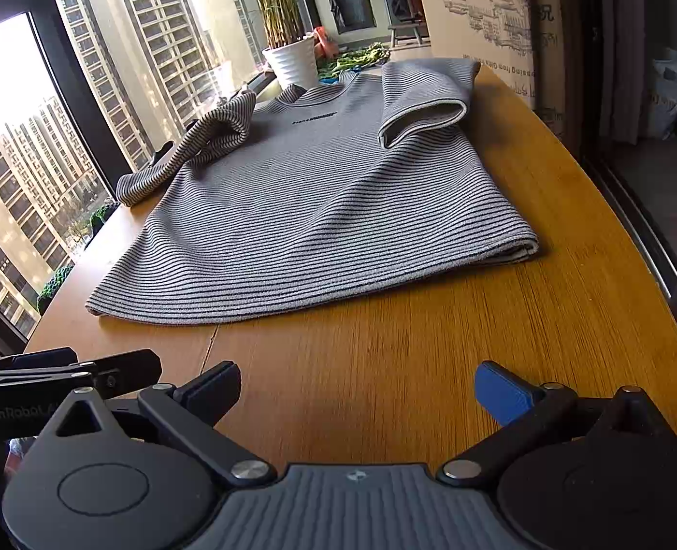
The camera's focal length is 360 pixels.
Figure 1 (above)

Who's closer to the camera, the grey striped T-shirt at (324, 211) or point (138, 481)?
point (138, 481)
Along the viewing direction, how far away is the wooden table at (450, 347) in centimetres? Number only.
16.4
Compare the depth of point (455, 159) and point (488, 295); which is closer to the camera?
point (488, 295)
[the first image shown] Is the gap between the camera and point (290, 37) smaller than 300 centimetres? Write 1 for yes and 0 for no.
1
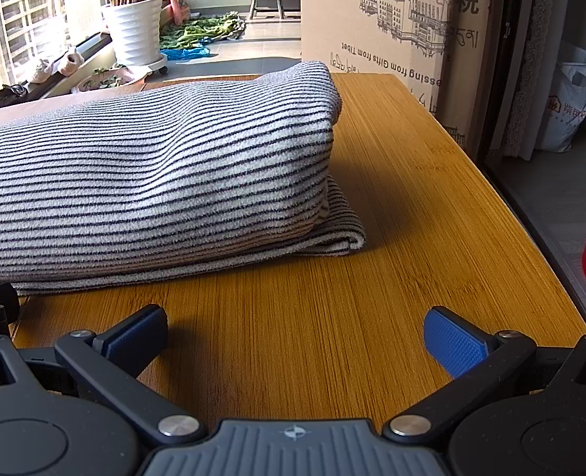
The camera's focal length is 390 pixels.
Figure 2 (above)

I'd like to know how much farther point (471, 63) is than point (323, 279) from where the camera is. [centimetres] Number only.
41.3
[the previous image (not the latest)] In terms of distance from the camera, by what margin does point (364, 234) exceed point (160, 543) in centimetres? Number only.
19.4
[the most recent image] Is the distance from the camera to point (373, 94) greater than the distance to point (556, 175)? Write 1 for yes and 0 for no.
0
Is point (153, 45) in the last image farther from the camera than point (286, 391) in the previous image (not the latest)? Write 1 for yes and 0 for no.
1
